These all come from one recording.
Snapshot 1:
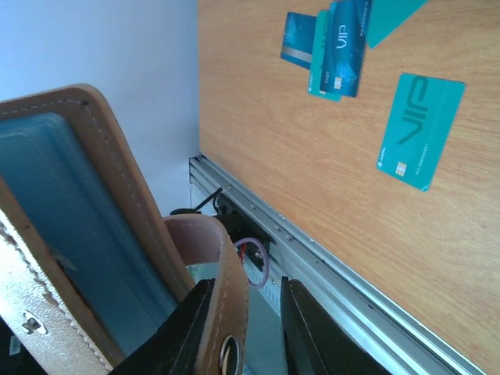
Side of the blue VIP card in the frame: right.
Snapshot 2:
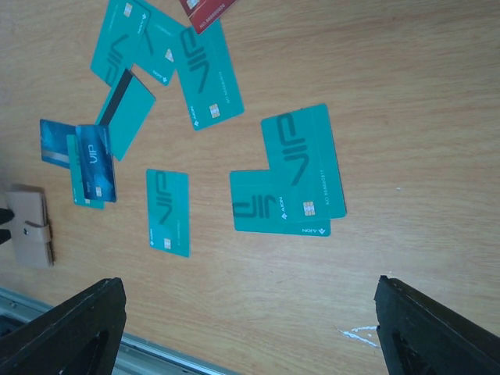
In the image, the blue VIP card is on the left.
